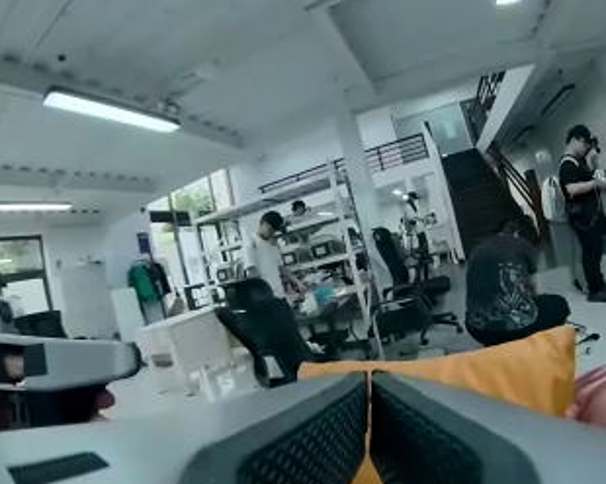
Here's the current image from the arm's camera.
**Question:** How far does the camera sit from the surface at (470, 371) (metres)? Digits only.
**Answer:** 0.303

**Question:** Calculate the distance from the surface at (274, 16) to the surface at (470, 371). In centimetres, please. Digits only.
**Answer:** 241.1

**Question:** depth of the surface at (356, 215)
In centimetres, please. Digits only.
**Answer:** 321.8

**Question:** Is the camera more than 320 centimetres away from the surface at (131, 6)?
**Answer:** no

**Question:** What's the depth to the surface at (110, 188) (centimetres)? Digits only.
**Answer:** 394.7

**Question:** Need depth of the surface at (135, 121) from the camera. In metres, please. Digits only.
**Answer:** 2.280

